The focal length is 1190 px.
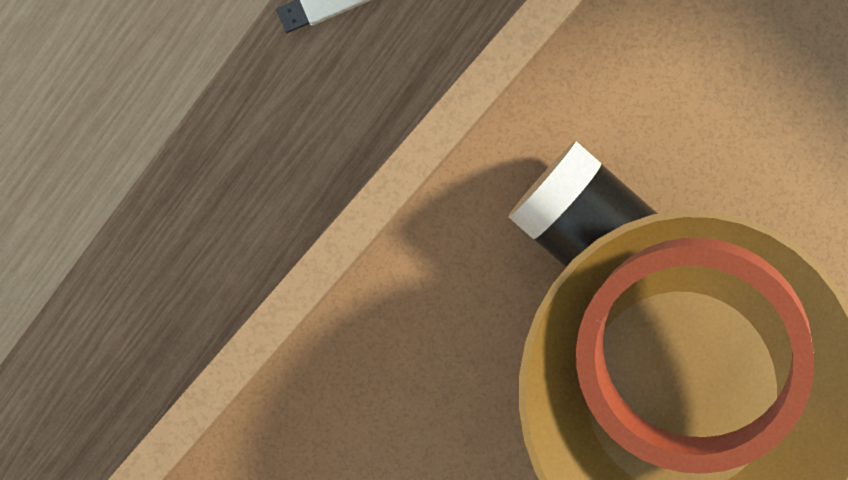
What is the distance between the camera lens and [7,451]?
570 mm

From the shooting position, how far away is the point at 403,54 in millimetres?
562

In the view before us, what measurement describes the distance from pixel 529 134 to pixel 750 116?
104 mm

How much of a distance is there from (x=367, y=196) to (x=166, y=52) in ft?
3.714

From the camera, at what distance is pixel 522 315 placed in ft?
1.850

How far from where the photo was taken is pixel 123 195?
147.2cm

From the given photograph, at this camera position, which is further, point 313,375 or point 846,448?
point 313,375

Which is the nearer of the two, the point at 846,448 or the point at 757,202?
the point at 846,448

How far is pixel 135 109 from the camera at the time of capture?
1.468 metres

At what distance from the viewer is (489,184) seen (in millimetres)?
562

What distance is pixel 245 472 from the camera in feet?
1.860

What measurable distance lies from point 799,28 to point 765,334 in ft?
0.489

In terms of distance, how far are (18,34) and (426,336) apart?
3.518 ft

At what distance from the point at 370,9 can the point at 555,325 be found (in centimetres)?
17.9

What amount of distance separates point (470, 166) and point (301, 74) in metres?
0.091

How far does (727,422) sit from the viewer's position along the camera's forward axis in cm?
51.1

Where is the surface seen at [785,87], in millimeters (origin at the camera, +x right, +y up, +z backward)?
(170, 72, -560)

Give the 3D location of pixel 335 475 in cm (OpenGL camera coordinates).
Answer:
(-4.2, -11.2, -56.7)

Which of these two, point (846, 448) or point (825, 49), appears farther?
point (825, 49)

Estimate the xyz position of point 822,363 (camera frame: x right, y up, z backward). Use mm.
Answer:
(170, -53, -509)

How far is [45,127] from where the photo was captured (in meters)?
1.469
